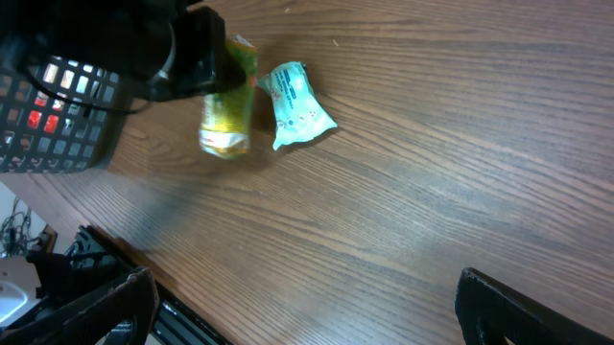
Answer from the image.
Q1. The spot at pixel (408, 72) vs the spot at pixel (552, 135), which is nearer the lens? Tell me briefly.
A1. The spot at pixel (552, 135), by the look of it.

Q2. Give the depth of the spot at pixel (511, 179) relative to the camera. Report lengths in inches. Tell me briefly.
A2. Estimated at 12.6 inches.

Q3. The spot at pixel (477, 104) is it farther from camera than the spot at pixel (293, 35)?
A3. No.

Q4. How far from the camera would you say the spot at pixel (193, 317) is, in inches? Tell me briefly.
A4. Estimated at 17.9 inches.

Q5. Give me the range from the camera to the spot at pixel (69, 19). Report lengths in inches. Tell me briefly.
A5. Somewhere near 7.2 inches.

